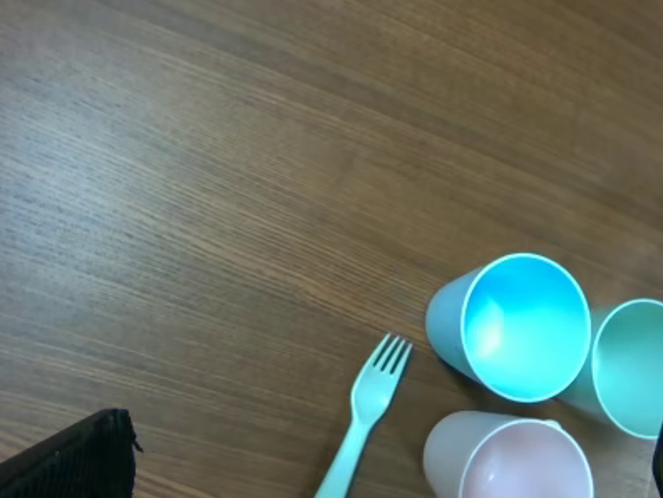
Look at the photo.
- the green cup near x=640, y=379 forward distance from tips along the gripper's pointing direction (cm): 19.3
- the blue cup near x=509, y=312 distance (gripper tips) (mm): 267
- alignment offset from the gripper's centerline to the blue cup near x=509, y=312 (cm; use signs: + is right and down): [7.2, 12.2]
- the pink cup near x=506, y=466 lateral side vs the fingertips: right
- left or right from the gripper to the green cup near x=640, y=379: right
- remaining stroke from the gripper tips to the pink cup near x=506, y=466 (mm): 139
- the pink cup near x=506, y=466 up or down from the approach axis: down
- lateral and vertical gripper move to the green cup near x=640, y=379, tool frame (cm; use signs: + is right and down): [15.0, 15.0]
